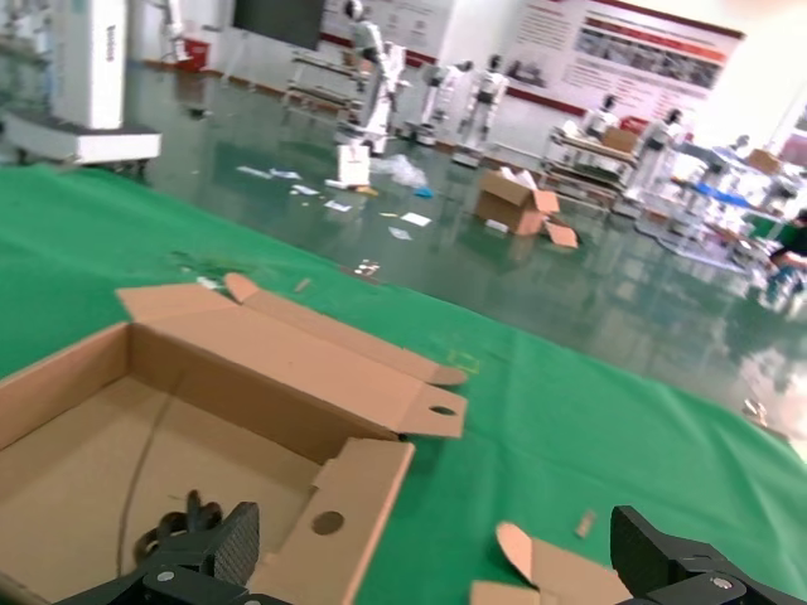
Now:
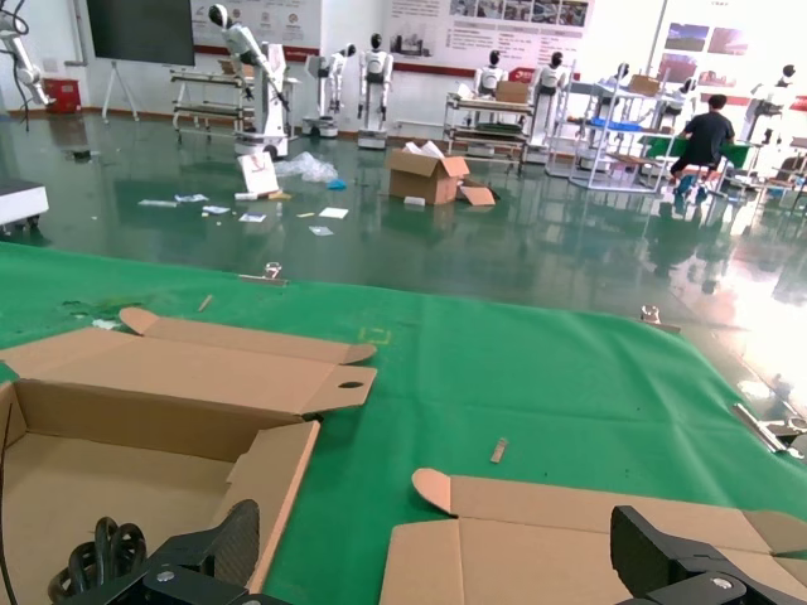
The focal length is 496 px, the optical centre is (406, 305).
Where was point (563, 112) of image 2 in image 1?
[667, 171]
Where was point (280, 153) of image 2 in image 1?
[376, 150]
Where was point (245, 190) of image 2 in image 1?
[336, 178]
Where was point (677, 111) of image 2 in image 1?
[792, 195]
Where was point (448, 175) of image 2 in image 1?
[536, 208]
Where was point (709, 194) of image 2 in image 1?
[805, 290]
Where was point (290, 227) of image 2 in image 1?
[369, 222]
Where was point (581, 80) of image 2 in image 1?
[695, 142]
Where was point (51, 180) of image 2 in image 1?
[165, 130]
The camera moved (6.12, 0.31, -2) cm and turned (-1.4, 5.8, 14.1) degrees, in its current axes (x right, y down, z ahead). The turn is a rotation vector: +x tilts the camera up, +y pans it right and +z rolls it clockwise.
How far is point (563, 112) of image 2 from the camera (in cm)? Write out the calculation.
In image 1: (667, 171)
Lens distortion: small
With the camera's turn undone = (667, 171) rotated by (1.4, -5.8, -14.1) degrees = (568, 112)
Shift in x = 568 - 563 = 5 px, too small to triangulate
Estimated depth ≈ 545.2 cm
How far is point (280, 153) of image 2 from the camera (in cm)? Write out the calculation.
In image 1: (376, 150)
Lens distortion: small
With the camera's turn undone = (376, 150) rotated by (1.4, -5.8, -14.1) degrees = (286, 153)
Shift in x = 286 - 280 = 6 px, too small to triangulate
Estimated depth ≈ 534.4 cm
